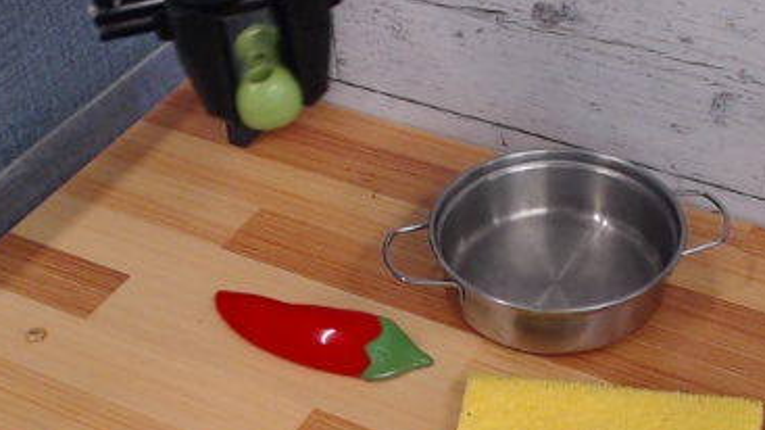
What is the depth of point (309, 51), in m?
0.43
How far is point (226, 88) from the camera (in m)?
0.43
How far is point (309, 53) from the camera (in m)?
0.43
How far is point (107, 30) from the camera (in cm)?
41.3
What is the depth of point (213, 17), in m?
0.41
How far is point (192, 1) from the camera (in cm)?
40.7
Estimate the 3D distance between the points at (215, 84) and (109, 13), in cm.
4.1
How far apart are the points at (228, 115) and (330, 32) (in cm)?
4.8
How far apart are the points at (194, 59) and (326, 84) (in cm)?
4.8
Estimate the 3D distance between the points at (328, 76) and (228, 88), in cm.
3.5
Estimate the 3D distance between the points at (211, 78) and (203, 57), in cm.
0.9
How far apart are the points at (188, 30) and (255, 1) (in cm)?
2.5
